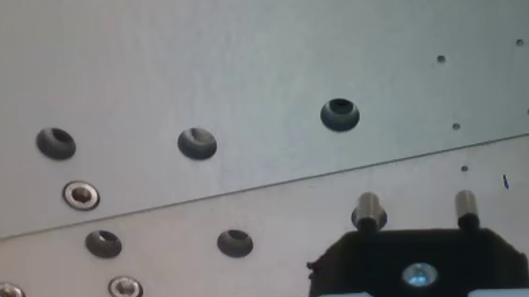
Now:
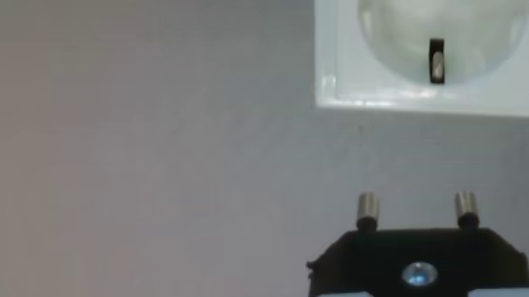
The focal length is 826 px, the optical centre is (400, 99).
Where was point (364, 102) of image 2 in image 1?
out of view
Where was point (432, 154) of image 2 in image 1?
out of view
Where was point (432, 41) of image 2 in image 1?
out of view
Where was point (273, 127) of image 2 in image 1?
out of view
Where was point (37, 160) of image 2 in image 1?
out of view
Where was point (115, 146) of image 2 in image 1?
out of view
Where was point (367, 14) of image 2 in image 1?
out of view
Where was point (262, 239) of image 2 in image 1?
out of view
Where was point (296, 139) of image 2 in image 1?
out of view
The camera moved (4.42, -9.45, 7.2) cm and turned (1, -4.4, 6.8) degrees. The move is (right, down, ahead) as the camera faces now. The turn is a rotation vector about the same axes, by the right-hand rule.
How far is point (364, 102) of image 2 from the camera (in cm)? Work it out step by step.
Match in image 1: out of view, so can't triangulate
Estimated depth ~ 20.3 cm
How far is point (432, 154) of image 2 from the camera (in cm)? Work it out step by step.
Match in image 1: out of view, so can't triangulate
Estimated depth ~ 26.7 cm
